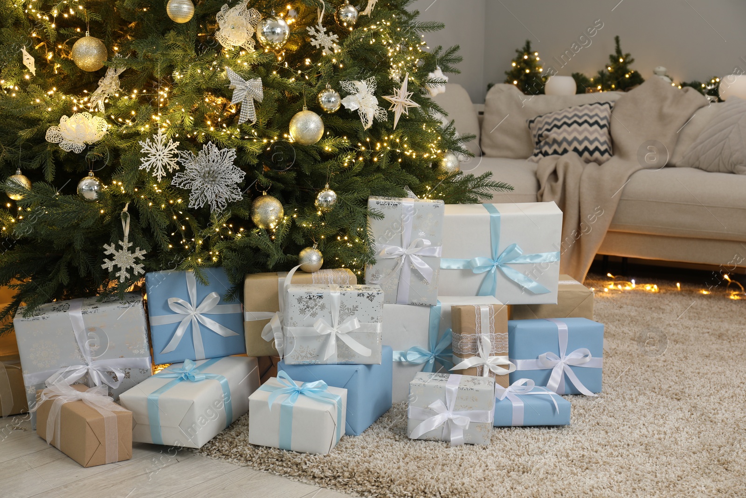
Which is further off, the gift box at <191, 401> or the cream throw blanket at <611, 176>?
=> the cream throw blanket
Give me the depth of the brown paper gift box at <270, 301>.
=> 2.19 m
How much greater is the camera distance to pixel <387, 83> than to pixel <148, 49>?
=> 0.36 m
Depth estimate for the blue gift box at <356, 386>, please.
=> 2.04 m
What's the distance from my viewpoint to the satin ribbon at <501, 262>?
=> 2.33 m
